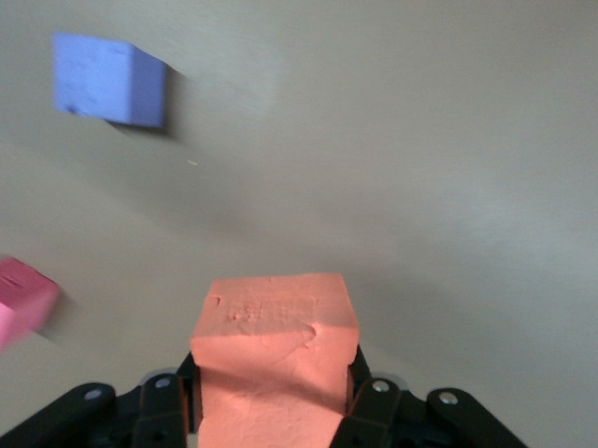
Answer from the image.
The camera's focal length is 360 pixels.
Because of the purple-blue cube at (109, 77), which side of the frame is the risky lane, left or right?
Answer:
left
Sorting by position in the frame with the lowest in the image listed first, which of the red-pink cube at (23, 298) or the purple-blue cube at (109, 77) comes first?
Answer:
the red-pink cube
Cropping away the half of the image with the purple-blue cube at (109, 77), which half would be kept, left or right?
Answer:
right
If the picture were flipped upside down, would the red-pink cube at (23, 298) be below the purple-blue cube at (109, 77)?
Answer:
no
